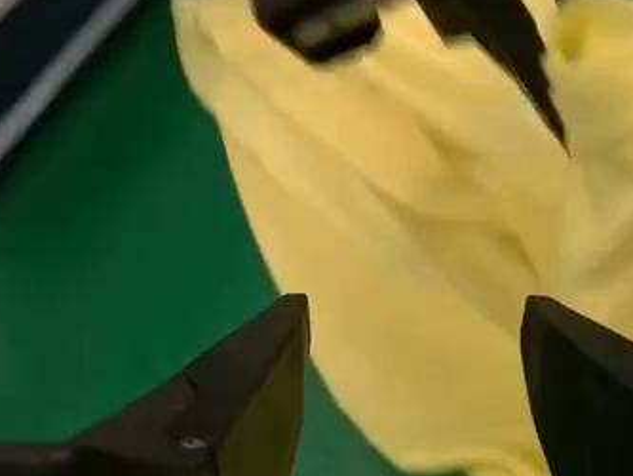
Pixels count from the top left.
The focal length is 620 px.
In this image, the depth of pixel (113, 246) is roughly 37.2 cm.
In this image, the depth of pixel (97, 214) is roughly 39.4 cm.
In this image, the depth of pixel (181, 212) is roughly 37.3 cm.
